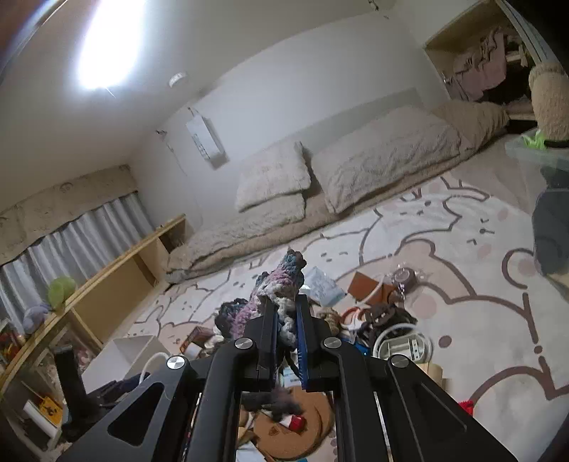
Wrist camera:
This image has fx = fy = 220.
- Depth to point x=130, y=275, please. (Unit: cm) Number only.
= 109.8
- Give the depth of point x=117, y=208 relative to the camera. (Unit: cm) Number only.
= 117.8
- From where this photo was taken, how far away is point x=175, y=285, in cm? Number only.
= 105.0
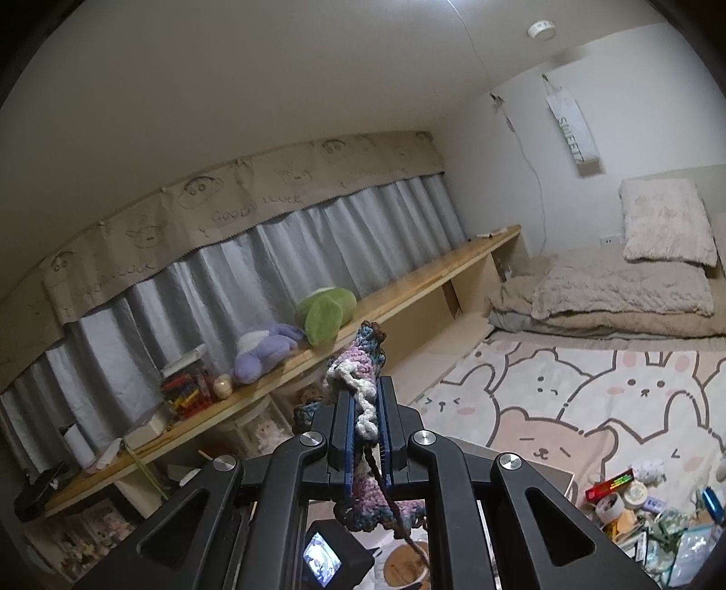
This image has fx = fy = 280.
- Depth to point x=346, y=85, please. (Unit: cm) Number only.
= 63.4
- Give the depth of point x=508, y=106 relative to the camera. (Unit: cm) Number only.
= 84.8
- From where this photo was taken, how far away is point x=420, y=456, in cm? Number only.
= 7.1
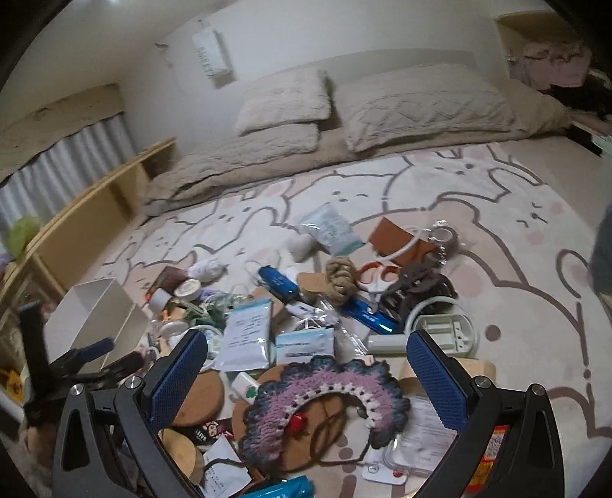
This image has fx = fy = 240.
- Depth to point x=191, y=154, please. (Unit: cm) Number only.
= 82.8
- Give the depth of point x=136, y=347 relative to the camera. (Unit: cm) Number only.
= 34.6
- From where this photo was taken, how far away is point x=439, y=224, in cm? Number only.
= 31.1
